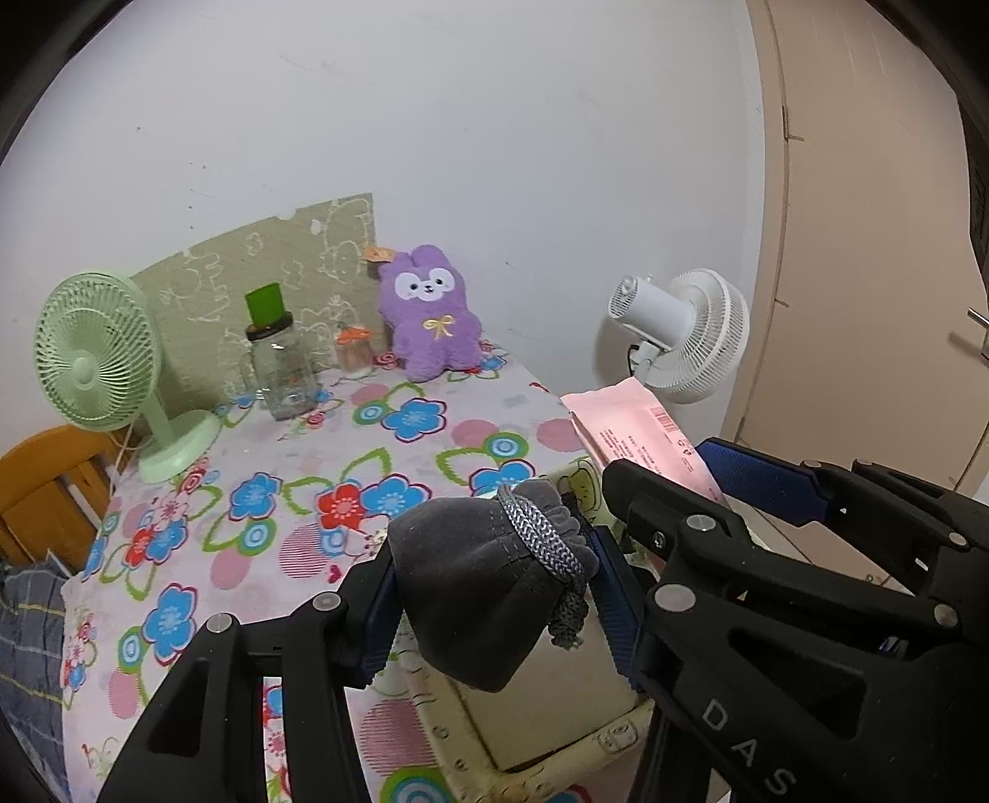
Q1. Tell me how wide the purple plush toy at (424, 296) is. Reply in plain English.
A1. The real width of the purple plush toy at (424, 296) is roughly 119 millimeters.

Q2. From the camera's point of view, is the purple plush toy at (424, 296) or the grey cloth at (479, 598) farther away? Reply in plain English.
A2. Checking the grey cloth at (479, 598) against the purple plush toy at (424, 296), the farther from the camera turns out to be the purple plush toy.

